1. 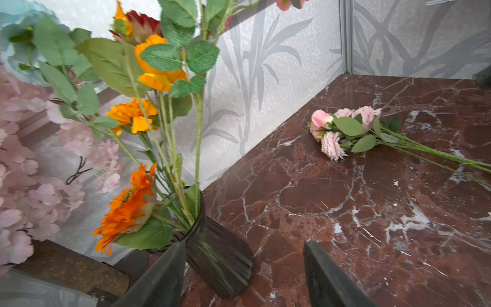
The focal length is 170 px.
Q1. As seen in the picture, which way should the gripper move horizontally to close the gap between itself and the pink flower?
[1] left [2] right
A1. 2

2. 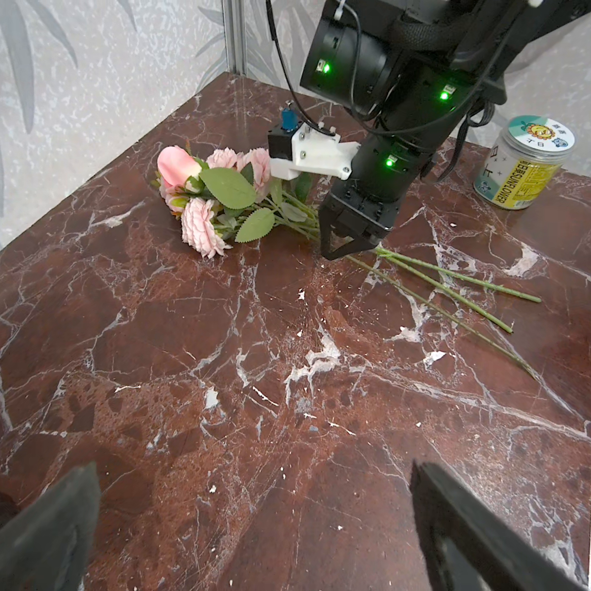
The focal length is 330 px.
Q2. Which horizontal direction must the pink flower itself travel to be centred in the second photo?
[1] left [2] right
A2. 2

